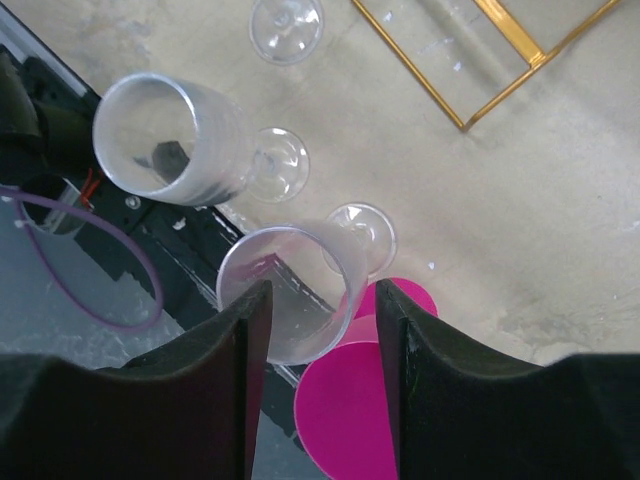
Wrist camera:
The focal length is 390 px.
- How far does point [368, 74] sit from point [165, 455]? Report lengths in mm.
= 332
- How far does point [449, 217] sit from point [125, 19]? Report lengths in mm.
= 361
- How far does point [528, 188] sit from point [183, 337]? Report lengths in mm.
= 306
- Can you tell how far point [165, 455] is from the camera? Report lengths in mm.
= 59
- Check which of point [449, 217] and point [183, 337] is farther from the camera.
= point [449, 217]
